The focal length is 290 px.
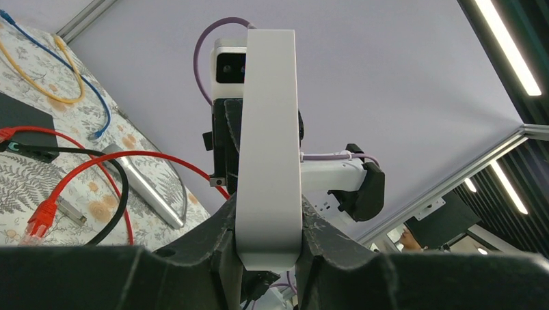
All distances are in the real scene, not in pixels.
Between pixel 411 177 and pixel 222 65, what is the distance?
0.806 meters

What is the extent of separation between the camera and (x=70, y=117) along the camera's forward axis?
0.611m

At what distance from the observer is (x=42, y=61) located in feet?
2.154

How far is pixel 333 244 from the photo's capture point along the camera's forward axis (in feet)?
0.265

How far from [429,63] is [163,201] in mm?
818

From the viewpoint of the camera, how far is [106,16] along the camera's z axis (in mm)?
828

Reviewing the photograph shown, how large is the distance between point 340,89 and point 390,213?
42.6cm

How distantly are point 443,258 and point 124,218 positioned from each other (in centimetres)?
61.1

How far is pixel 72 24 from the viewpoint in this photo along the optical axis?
32.00 inches

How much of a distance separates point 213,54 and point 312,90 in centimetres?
60.5

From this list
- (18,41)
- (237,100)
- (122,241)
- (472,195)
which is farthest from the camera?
(472,195)

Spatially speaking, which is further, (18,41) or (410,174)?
(410,174)

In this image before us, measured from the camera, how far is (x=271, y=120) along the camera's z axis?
115 mm

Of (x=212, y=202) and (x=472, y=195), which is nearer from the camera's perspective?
(x=212, y=202)

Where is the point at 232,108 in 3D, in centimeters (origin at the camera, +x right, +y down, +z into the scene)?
(-4.3, -4.7, 29.7)

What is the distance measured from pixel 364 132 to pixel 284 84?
2.677ft

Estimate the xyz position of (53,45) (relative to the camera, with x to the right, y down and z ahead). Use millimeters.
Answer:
(-565, -280, 744)

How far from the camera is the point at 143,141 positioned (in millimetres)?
833

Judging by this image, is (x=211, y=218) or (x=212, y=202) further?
(x=212, y=202)

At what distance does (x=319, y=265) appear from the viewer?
0.061 m

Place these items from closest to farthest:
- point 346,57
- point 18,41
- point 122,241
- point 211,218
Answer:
point 211,218
point 122,241
point 18,41
point 346,57

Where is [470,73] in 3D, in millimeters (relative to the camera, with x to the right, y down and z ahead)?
(576, -240, 864)

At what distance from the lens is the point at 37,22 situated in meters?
0.727
